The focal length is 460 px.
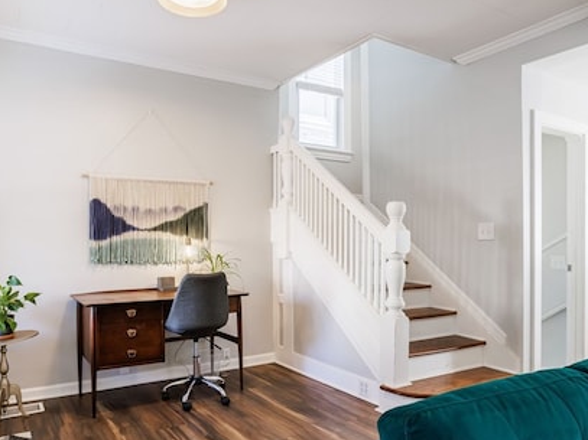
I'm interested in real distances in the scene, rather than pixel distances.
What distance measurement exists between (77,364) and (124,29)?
2.45 m

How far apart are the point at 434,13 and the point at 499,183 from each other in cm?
134

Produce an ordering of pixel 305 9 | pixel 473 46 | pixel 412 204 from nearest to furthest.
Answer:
pixel 305 9 → pixel 473 46 → pixel 412 204

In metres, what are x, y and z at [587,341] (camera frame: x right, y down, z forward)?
(2.43, 1.02, 4.06)

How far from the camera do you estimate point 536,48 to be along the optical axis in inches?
138

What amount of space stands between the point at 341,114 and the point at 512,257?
2.43 m

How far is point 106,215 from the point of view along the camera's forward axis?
3.47 metres

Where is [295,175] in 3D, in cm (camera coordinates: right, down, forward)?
(0, -39, 413)

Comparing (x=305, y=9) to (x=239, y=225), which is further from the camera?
(x=239, y=225)

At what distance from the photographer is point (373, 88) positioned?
4905mm

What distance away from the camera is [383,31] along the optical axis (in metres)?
3.41

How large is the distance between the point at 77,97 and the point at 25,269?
4.41 feet

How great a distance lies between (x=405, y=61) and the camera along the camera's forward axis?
14.9ft

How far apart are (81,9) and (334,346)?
2.97m

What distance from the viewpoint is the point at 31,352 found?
3.14 metres

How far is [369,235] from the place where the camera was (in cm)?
332

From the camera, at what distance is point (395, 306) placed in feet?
10.1

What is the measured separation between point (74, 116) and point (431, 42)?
2.73 metres

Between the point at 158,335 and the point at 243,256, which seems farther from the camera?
the point at 243,256

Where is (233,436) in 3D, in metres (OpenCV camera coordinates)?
(-0.36, 1.28, 2.65)

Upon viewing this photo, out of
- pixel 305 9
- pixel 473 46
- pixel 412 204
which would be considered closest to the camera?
pixel 305 9

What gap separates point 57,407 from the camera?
302 centimetres

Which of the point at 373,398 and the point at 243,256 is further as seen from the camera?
the point at 243,256
